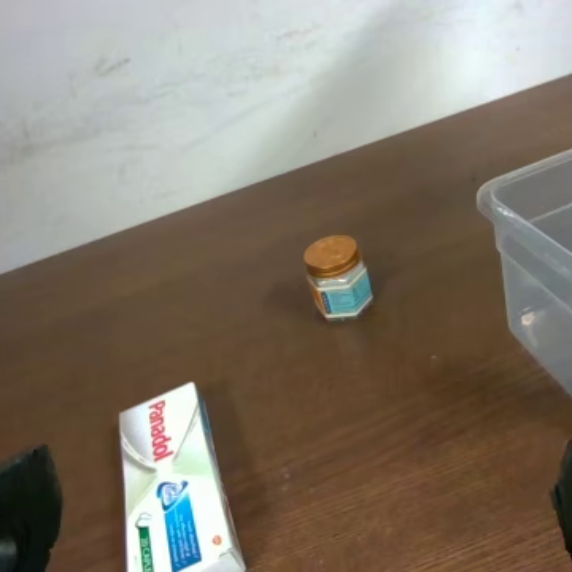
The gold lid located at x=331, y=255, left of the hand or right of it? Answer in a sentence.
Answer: To grasp the gold lid located at x=331, y=255, the jaws have to slide right.
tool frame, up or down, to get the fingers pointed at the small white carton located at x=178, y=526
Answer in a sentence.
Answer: In the gripper frame, the vertical direction toward the small white carton located at x=178, y=526 is down.
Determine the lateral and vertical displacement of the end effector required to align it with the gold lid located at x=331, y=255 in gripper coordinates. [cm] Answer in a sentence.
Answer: In the gripper's frame, pointing the fingers straight at the gold lid located at x=331, y=255 calls for a shift of 1.3 centimeters to the right and 6.9 centimeters down.
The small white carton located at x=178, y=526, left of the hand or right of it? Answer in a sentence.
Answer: To grasp the small white carton located at x=178, y=526, the jaws have to slide left.
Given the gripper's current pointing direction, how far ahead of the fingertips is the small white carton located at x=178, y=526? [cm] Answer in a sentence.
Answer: Along the gripper's pointing direction, the small white carton located at x=178, y=526 lies ahead of the fingertips by 10.1 centimeters.
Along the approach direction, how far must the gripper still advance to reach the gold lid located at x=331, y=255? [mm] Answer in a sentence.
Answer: Moving straight along its axis, the tool tip reaches the level of the gold lid located at x=331, y=255 after 270 millimeters.
